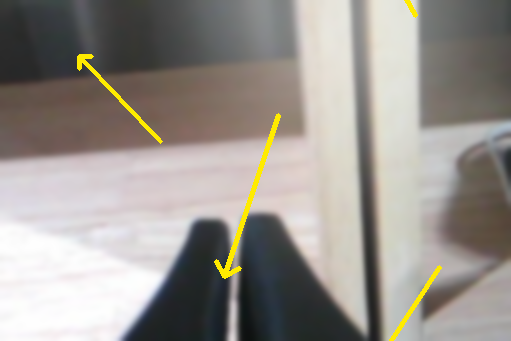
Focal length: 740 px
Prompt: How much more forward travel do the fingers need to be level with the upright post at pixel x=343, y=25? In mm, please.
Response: 148 mm.

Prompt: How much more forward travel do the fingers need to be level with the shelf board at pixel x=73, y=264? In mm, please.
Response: 225 mm.

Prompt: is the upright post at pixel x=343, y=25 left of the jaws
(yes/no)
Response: No.

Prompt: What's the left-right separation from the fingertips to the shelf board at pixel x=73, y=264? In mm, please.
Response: Left by 81 mm.

